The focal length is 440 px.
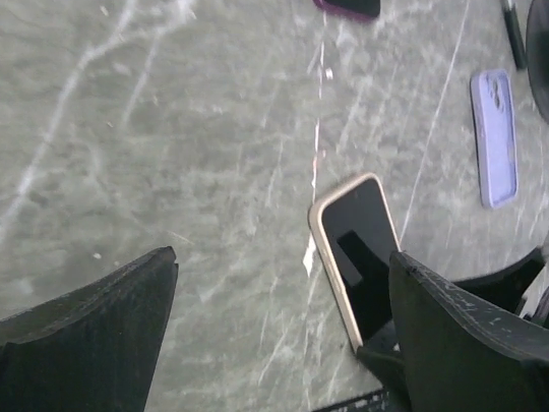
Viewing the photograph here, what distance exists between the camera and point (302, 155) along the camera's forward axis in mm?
316

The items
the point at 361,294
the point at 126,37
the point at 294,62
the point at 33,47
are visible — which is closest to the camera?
the point at 33,47

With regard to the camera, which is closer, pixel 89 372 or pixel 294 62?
pixel 89 372

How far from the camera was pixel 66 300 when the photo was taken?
99 millimetres

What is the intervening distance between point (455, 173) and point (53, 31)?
0.38 m

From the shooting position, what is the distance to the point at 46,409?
3.00 inches

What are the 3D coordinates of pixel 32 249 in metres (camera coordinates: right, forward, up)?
(-0.114, 0.212, -0.021)

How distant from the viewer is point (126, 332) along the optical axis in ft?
0.36

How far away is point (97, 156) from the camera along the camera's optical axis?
0.753 ft

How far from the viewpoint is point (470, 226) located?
1.548 feet

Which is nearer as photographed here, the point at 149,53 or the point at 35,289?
the point at 35,289

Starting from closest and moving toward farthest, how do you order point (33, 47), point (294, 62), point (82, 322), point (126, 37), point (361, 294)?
1. point (82, 322)
2. point (33, 47)
3. point (126, 37)
4. point (294, 62)
5. point (361, 294)

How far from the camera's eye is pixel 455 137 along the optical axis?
0.45 meters

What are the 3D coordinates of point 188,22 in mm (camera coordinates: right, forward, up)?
(-50, 259, 107)

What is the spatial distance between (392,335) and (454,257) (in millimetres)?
141

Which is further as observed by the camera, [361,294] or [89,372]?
[361,294]

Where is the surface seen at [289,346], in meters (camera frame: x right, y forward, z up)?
(0.011, 0.311, -0.100)

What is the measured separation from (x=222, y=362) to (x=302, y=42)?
22.5cm

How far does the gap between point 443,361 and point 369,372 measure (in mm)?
302

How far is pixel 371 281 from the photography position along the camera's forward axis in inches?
13.49

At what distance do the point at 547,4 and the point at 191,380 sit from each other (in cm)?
66.8

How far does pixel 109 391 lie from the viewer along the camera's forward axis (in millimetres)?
100

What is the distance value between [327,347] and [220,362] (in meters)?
0.10
